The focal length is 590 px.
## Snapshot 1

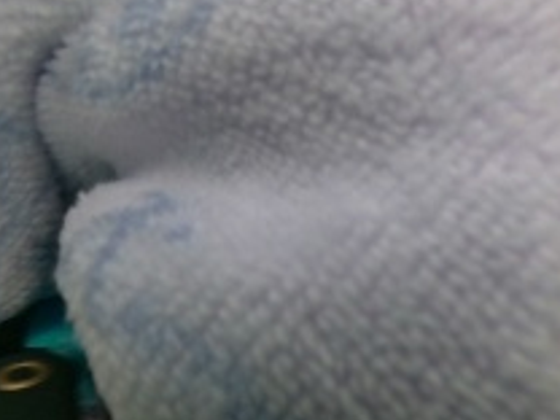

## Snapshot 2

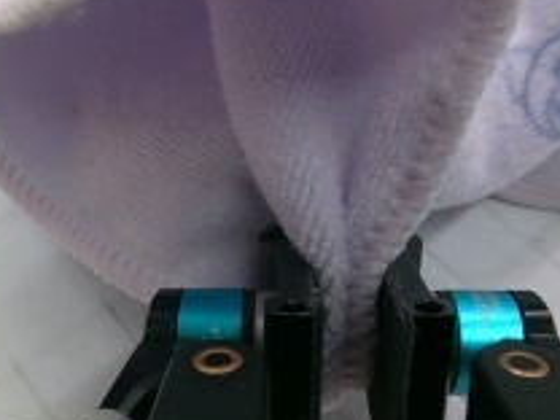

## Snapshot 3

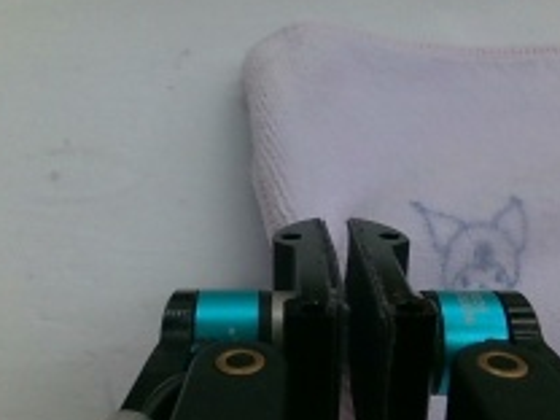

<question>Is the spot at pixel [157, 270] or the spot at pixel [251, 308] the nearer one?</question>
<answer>the spot at pixel [251, 308]</answer>
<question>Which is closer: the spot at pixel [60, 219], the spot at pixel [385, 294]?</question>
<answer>the spot at pixel [385, 294]</answer>
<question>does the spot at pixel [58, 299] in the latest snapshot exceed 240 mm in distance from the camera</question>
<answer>no</answer>
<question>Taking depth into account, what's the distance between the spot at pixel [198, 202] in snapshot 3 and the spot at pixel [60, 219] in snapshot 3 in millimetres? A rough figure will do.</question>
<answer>about 34 mm</answer>
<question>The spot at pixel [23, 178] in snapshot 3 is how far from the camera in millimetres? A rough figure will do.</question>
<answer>about 146 mm</answer>
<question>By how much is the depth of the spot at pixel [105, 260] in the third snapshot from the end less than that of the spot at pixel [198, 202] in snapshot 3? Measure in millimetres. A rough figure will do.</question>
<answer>81 mm</answer>
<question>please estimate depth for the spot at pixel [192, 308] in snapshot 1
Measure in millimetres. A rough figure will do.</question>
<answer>about 64 mm</answer>
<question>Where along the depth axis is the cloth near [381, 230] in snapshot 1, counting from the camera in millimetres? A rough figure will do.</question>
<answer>about 59 mm</answer>
